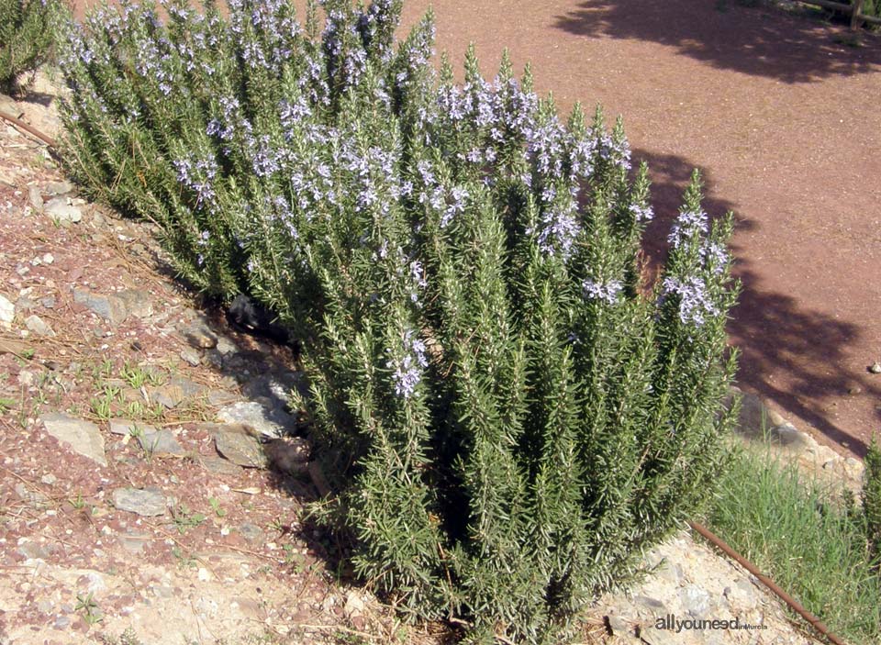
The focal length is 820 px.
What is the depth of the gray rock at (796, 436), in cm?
540.6
